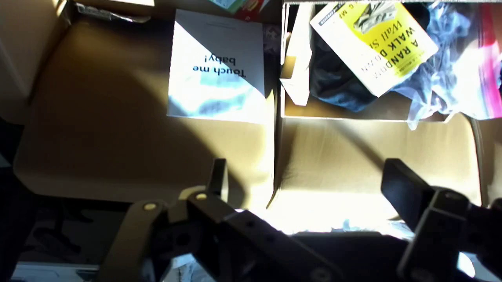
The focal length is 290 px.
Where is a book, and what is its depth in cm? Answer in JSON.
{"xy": [217, 83], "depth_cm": 69.3}
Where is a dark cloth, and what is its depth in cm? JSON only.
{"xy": [335, 86], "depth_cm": 66.3}
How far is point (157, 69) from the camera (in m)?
0.715
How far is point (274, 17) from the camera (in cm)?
76.0
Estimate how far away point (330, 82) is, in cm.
66.0
